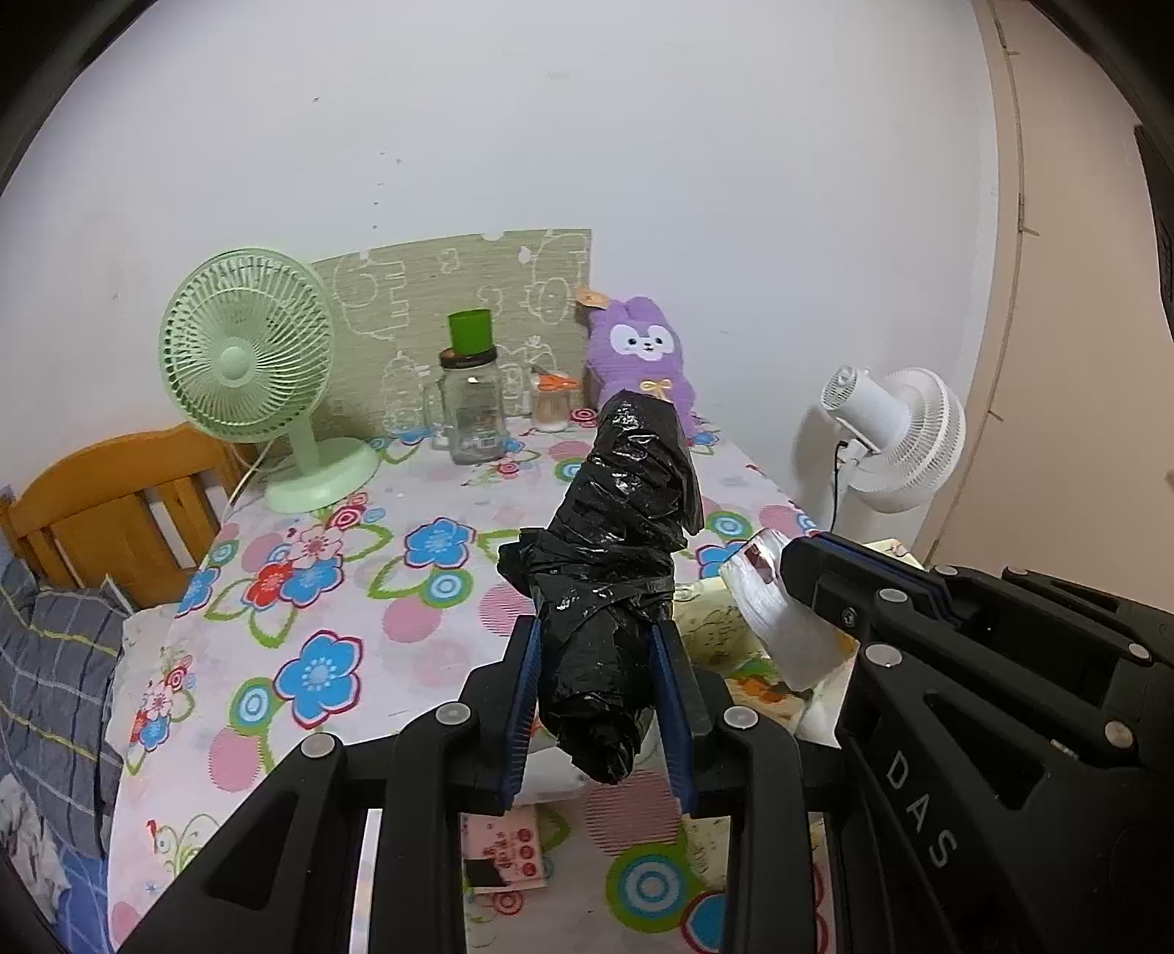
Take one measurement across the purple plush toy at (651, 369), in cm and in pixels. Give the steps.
Physical size ≈ 12.5 cm
Edge pixels: (595, 383), (683, 362)
Size in the image = sqrt((683 - 595)^2 + (383 - 362)^2) = 90 px
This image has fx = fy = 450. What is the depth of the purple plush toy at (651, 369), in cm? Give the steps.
Depth = focal length * physical size / size in the image = 450 * 12.5 / 90 = 62.5 cm
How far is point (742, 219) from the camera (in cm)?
58.4
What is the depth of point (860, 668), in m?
0.065
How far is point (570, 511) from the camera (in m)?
0.122
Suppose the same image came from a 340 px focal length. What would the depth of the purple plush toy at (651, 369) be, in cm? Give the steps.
Depth = focal length * physical size / size in the image = 340 * 12.5 / 90 = 47.2 cm
